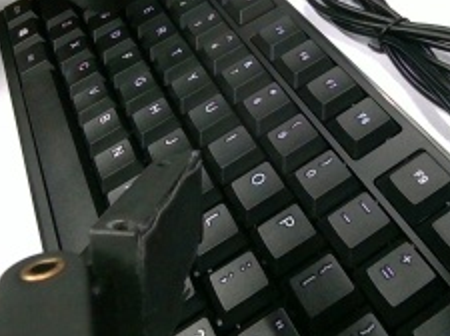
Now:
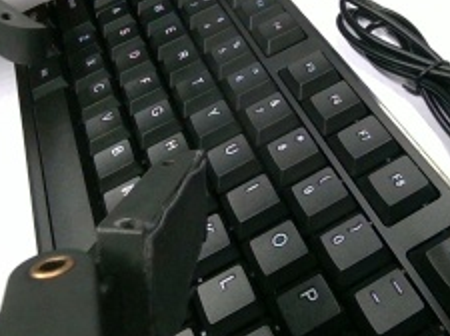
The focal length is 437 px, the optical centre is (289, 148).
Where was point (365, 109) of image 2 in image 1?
[331, 63]
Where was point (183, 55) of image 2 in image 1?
[161, 31]
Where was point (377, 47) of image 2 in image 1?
[342, 11]
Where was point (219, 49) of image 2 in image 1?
[194, 23]
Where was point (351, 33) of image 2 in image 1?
[317, 1]
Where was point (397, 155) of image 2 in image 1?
[361, 99]
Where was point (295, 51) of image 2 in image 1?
[265, 19]
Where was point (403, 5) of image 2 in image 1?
out of view
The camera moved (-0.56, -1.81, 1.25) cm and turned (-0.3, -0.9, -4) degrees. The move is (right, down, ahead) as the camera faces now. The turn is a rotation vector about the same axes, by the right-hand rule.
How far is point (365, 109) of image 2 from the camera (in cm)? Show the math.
In image 1: (331, 63)
Lens distortion: small
With the camera's turn undone = (331, 63) rotated by (0.3, 0.9, 4) degrees = (344, 64)
Disparity in y = 64 - 109 = -45 px
Pixels from centre = 64 - 148 = -84 px
Depth = (focal length × move down - pixels from centre × move ahead) / disparity = (437 × (-1.81) - (-84) × 1.25) / (-45) = (-790.97 - (-105)) / (-45) = -685.97 / (-45) = 15.2 cm
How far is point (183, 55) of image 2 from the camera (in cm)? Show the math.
In image 1: (161, 31)
Lens distortion: small
With the camera's turn undone = (161, 31) rotated by (0.3, 0.9, 4) degrees = (177, 21)
Disparity in y = 21 - 55 = -34 px
Pixels from centre = 21 - 148 = -127 px
Depth = (focal length × move down - pixels from centre × move ahead) / disparity = (437 × (-1.81) - (-127) × 1.25) / (-34) = (-790.97 - (-158.75)) / (-34) = -632.22 / (-34) = 18.6 cm
